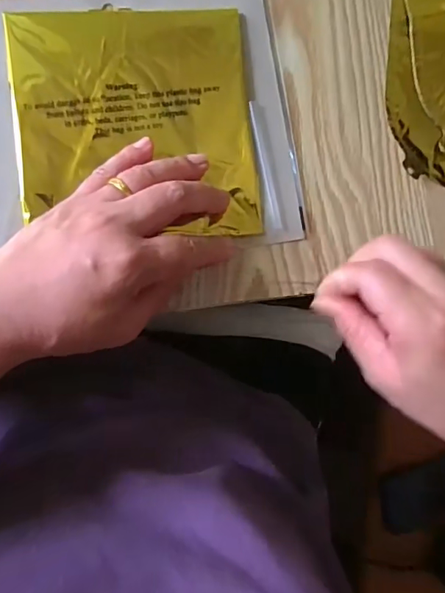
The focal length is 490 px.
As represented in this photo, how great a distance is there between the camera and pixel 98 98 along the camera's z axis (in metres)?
0.282

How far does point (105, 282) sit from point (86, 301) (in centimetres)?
1.3

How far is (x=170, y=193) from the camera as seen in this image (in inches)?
9.95

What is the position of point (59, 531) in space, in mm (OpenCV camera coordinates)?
(-82, 117, 244)

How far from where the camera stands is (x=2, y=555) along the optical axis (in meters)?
0.223

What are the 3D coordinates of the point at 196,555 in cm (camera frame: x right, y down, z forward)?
(-1.2, 12.0, 23.2)

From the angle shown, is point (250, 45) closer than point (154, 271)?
No

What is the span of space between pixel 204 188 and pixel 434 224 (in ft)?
0.534

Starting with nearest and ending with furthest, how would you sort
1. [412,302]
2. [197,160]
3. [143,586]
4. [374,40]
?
[143,586] → [412,302] → [197,160] → [374,40]

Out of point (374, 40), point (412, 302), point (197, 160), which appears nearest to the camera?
point (412, 302)

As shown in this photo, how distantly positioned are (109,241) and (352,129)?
18.5 cm

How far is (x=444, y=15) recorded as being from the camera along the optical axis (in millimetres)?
332

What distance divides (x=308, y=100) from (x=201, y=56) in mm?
74

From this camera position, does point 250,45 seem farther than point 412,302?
Yes

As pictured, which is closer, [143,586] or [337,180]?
[143,586]

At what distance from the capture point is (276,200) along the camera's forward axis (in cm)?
30.5

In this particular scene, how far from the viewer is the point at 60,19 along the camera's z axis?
28.1 centimetres

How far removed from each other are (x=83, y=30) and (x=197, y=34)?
0.068 meters

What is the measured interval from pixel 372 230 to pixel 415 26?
141 mm

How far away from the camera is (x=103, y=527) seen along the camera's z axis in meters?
0.249

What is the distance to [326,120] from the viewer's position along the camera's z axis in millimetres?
318

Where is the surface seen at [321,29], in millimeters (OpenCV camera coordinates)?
(64, -173, 318)

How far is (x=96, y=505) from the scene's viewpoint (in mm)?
270
